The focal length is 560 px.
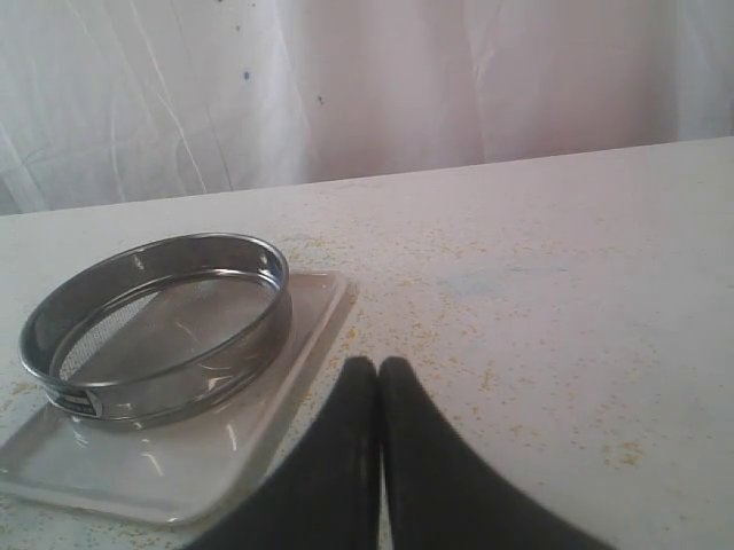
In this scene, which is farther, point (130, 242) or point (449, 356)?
point (130, 242)

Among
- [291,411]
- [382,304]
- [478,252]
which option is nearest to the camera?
[291,411]

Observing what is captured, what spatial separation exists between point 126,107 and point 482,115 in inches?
20.77

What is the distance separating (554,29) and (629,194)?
25.8 centimetres

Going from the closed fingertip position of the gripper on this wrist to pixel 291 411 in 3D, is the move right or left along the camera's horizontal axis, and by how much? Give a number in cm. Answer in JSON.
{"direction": "left", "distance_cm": 5.1}

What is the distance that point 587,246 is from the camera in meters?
0.499

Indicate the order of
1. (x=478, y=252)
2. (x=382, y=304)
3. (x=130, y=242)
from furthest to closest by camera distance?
(x=130, y=242), (x=478, y=252), (x=382, y=304)

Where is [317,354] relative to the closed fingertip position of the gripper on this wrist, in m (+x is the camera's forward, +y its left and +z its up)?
(0.313, 0.039, -0.045)

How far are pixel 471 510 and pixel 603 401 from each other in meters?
0.314

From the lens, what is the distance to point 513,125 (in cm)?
76.5

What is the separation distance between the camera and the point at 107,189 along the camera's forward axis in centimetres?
93.3

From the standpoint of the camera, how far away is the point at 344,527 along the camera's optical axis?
6.2 centimetres

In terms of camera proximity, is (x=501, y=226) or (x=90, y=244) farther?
(x=90, y=244)

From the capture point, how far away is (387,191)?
2.263ft

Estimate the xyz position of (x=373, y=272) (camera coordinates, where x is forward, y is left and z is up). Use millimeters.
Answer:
(526, -7, -18)

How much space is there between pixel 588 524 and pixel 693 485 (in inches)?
2.28

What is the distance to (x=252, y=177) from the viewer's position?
870 mm

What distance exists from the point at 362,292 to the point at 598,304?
0.191m

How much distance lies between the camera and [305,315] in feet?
1.580

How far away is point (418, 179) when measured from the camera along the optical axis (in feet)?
2.324

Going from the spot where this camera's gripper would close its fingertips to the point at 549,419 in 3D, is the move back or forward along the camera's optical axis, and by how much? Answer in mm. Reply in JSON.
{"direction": "forward", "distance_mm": 218}

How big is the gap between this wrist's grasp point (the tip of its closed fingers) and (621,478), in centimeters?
23.4

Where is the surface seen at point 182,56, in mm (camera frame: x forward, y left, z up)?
(808, 259, 278)

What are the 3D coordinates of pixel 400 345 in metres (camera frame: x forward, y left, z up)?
(0.424, -0.026, -0.070)

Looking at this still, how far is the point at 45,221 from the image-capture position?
2.718ft

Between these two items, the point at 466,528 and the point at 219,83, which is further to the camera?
the point at 219,83

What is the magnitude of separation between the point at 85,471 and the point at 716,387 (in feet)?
1.293
